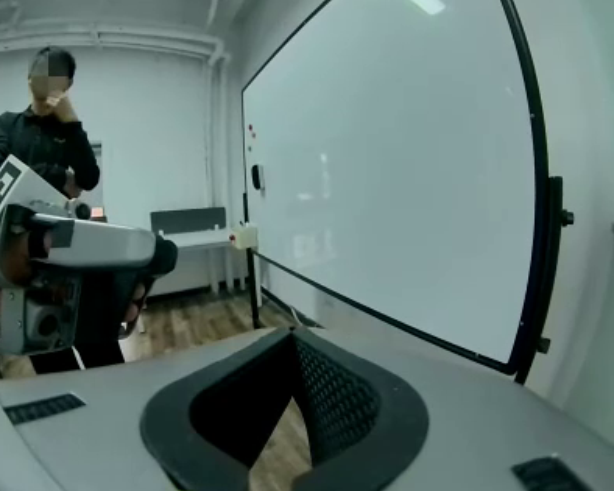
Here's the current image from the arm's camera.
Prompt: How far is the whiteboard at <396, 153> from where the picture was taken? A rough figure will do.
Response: 0.5 metres.

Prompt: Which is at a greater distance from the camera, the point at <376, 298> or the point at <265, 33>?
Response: The point at <265, 33>.

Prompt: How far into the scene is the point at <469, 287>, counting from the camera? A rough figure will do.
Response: 0.4 metres.

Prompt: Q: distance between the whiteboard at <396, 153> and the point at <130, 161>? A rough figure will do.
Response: 2.6 metres.

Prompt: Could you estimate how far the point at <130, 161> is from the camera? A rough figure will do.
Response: 1.9 metres.

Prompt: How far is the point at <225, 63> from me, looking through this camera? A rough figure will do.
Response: 2.1 metres.

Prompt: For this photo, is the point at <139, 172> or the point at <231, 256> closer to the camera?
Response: The point at <139, 172>.

